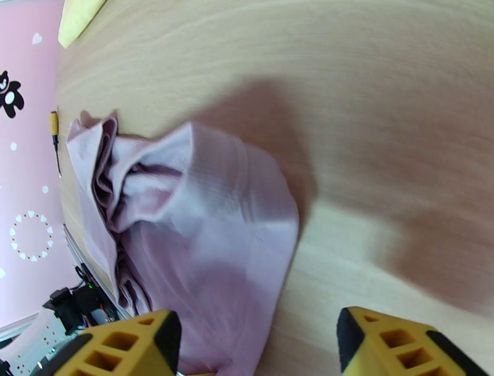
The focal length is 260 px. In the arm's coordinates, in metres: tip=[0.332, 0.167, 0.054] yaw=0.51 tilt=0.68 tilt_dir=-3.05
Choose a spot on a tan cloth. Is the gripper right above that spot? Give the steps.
Tan cloth: at (77, 16)
Where the gripper would land: (315, 275)
Gap right in the image ≈ -0.317 m
Gap up in the image ≈ 0.267 m
Image right, in the arm's axes = (cos(yaw), sin(yaw)) = (cos(0.51), sin(0.51)) = (0.873, 0.488)
Image up, in the arm's axes = (-sin(yaw), cos(yaw)) = (-0.488, 0.873)
Move = gap right × image right + gap up × image up = -0.317 × (0.873, 0.488) + 0.267 × (-0.488, 0.873) = (-0.407, 0.078) m
Goal = tip + move = (0.332, 0.167) + (-0.407, 0.078) = (-0.075, 0.245) m
Distance to move = √((-0.407)² + 0.078²) = 0.414 m
Lined up (within 0.02 m)? 0.414 ≥ 0.02, so no
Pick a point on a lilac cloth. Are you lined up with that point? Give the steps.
Lilac cloth: at (204, 248)
Where the gripper would land: (315, 275)
Gap right in the image ≈ -0.081 m
Gap up in the image ≈ -0.005 m (measured in the arm's xy plane; from this camera angle, the point appears above the landing spot)
Image right, in the arm's axes = (cos(yaw), sin(yaw)) = (cos(0.51), sin(0.51)) = (0.873, 0.488)
Image up, in the arm's axes = (-sin(yaw), cos(yaw)) = (-0.488, 0.873)
Move = gap right × image right + gap up × image up = -0.081 × (0.873, 0.488) + (-0.005) × (-0.488, 0.873) = (-0.068, -0.044) m
Goal = tip + move = (0.332, 0.167) + (-0.068, -0.044) = (0.264, 0.123) m
Distance to move = √((-0.068)² + (-0.044)²) = 0.081 m
Lined up (within 0.02 m)? 0.081 ≥ 0.02, so no
